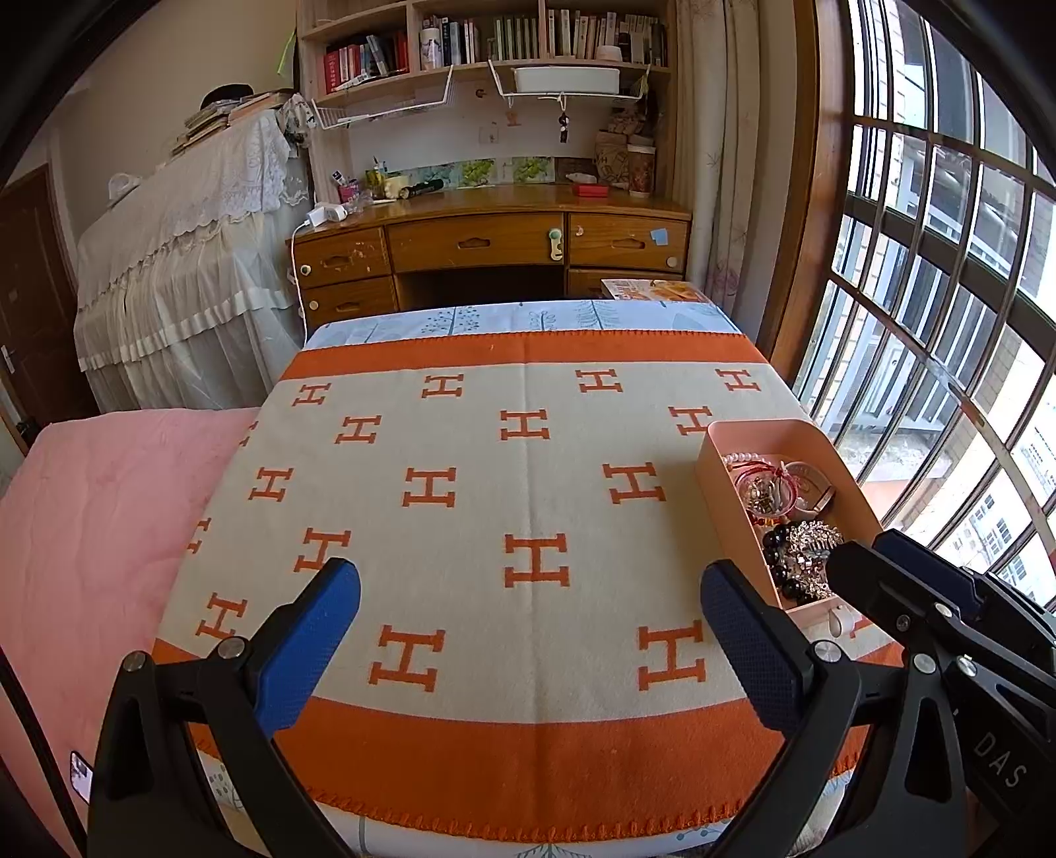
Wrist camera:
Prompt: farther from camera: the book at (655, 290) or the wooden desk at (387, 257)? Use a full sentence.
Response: Comparing the wooden desk at (387, 257) and the book at (655, 290), the more distant object is the wooden desk.

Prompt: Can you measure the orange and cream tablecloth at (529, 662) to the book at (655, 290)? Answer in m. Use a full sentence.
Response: Going straight from the orange and cream tablecloth at (529, 662) to the book at (655, 290) covers 0.881 meters.

